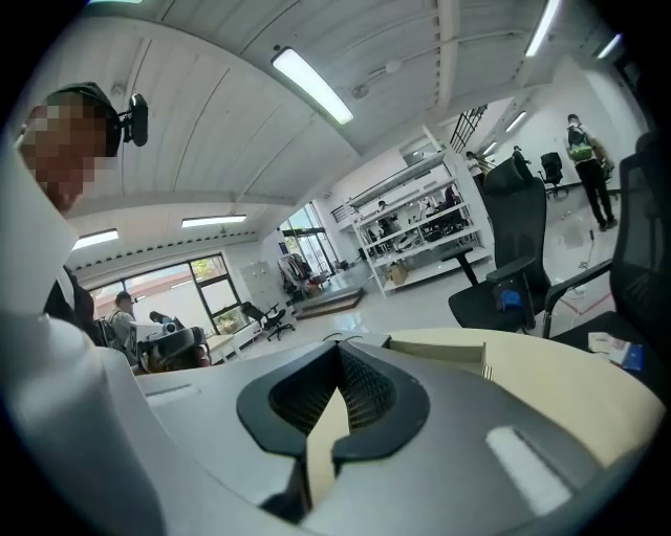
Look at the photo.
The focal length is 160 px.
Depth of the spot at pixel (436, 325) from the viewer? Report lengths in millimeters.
1483 mm
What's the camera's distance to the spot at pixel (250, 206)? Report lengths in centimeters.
318.7 cm
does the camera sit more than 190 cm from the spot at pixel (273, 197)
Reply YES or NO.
YES
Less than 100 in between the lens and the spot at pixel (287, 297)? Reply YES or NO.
NO
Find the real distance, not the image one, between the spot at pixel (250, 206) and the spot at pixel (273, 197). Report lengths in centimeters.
57.8 cm
